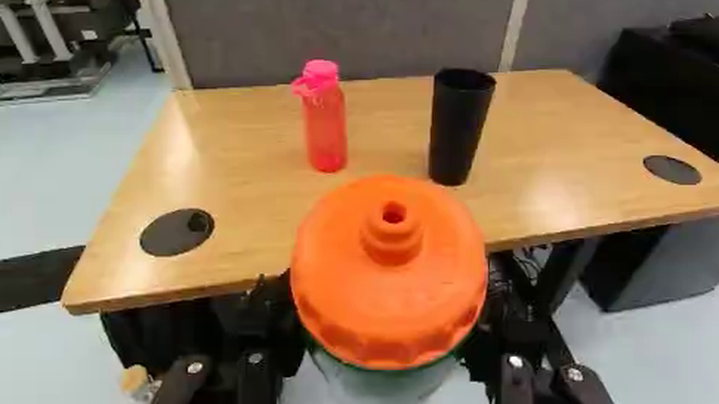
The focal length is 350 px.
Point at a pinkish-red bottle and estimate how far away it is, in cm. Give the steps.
Location: (326, 128)
Edges: (311, 59), (333, 172)
Apparent size = √((333 − 311)² + (172 − 59)²) = 115 px
True size ≈ 18.2 cm
Distance = focal length × true size ÷ apparent size = 350 × 18.2 ÷ 115 = 55.4 cm
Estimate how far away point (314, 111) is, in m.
0.542
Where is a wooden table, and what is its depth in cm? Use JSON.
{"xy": [240, 194], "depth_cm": 55.5}
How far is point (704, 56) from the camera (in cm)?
82.1
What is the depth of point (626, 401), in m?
0.960
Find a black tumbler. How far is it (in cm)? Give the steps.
Location: (462, 128)
Edges: (456, 185), (465, 68)
Apparent size = √((465 − 456)² + (185 − 68)²) = 117 px
True size ≈ 18.2 cm
Distance = focal length × true size ÷ apparent size = 350 × 18.2 ÷ 117 = 54.4 cm
